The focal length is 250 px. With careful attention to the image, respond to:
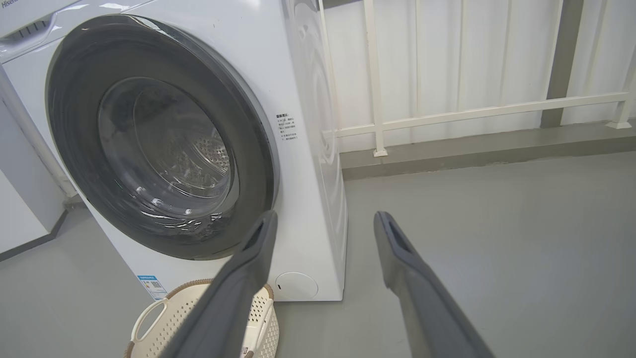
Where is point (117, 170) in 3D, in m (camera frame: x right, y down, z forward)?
(-0.433, -0.017, 0.521)

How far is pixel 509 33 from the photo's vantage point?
991 millimetres

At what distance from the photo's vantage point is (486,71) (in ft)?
3.533

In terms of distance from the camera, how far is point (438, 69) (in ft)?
3.612

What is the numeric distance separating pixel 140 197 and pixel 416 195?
94.0 centimetres

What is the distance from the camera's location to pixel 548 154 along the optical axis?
42.02 inches

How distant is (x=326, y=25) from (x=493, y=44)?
0.729 meters

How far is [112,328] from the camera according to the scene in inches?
26.61

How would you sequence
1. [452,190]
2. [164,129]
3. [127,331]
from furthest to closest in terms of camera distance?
[452,190], [127,331], [164,129]

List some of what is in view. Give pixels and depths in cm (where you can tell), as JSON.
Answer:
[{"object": "basket", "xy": [264, 326]}, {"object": "white railing", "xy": [446, 114], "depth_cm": 116.2}]

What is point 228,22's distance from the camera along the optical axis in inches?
14.24

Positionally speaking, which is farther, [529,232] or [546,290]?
[529,232]

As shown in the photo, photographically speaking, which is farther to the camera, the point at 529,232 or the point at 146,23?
the point at 529,232

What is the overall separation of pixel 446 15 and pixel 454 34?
8.5 centimetres

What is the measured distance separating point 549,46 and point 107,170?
1.613 meters

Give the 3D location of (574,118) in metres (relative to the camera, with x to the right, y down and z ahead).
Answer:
(1.248, -0.292, 1.123)

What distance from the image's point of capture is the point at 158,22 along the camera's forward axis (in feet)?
1.165

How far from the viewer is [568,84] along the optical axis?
3.318 feet
